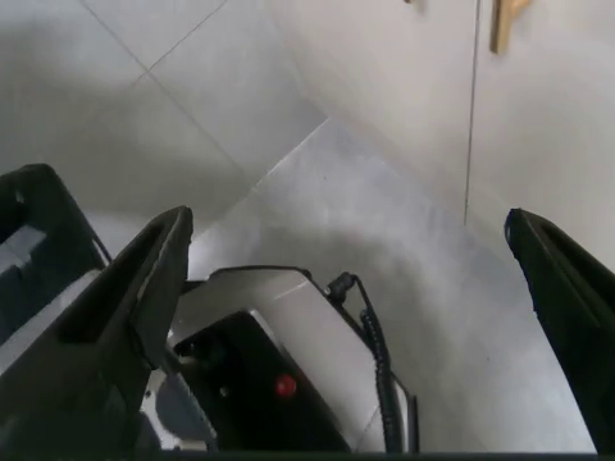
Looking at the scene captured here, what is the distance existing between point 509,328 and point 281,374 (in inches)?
15.86

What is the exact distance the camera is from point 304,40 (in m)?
0.69

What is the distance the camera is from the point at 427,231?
2.688 ft

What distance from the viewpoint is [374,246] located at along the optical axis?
851 mm

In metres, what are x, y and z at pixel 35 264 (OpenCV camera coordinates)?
(-0.360, 0.045, 0.561)

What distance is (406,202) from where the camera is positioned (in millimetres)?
851

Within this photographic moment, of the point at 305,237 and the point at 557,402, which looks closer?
the point at 557,402

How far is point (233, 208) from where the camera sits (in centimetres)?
101.1

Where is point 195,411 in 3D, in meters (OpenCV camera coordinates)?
(-0.146, 0.237, 0.549)

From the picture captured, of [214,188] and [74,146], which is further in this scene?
[214,188]

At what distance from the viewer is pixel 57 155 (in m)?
0.68

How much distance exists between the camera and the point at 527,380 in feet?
2.23

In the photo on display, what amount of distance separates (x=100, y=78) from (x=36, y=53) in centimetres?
8.8

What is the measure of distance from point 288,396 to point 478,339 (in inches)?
13.61

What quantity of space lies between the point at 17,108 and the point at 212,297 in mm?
417

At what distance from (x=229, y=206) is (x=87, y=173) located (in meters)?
0.34

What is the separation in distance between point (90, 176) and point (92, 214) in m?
0.09

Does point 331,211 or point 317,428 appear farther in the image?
point 331,211

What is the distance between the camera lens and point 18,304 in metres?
0.55

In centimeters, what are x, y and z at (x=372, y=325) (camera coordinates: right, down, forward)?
(11.5, 16.9, 73.9)

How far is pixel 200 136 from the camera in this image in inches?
32.12
